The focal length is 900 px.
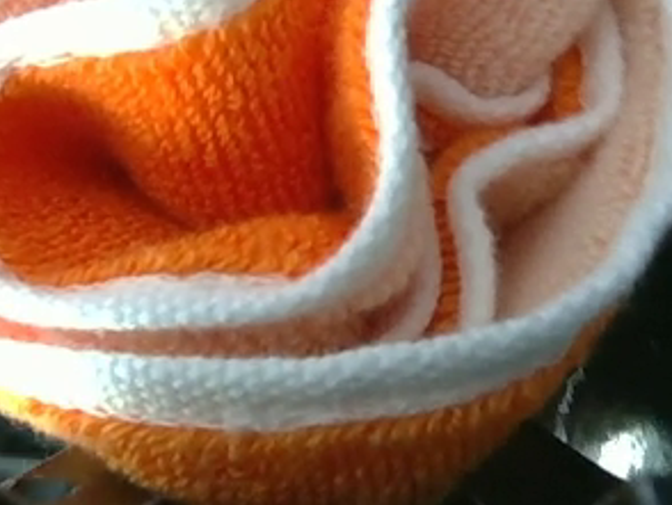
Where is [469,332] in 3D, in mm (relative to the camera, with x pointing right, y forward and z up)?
(10, 69, -6)

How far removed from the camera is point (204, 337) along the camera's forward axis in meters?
0.065

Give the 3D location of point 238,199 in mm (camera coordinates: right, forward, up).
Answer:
(-8, 72, 4)

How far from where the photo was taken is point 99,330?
6.6 cm

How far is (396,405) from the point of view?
0.066m

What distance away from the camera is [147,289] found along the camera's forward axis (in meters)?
0.066

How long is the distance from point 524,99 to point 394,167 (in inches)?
0.73

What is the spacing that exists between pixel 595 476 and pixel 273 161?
1.55 inches

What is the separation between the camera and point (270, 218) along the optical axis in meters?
0.071

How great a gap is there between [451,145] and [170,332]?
0.097ft

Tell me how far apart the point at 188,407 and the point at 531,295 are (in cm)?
2.9

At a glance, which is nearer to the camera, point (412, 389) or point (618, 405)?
point (412, 389)

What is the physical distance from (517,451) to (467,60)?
0.037 meters

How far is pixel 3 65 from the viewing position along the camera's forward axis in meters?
0.067

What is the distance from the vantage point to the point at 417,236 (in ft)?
0.224

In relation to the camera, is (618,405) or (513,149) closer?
(513,149)

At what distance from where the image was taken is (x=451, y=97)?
76 mm

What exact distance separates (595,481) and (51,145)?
0.054 meters

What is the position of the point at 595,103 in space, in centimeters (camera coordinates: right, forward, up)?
(2.3, 7.8, 1.3)

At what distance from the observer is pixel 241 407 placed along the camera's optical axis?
0.212 ft

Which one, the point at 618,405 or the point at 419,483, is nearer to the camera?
the point at 419,483
